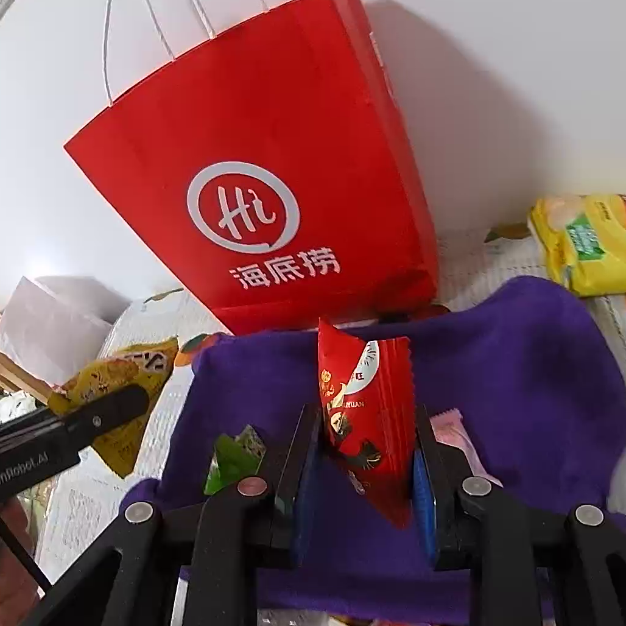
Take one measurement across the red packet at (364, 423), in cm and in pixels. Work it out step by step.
Real size: about 2.5 cm
Edge pixels: (324, 425), (413, 422)
Size in pixels = sqrt((413 - 324)^2 + (425 - 422)^2) = 89 px
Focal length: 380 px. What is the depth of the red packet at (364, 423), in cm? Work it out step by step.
Distance = focal length * real size / size in pixels = 380 * 2.5 / 89 = 10.7 cm
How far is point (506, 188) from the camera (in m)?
0.346
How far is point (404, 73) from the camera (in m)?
0.266
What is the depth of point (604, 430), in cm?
17.6
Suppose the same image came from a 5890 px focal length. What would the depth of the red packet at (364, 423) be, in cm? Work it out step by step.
Distance = focal length * real size / size in pixels = 5890 * 2.5 / 89 = 165.4 cm
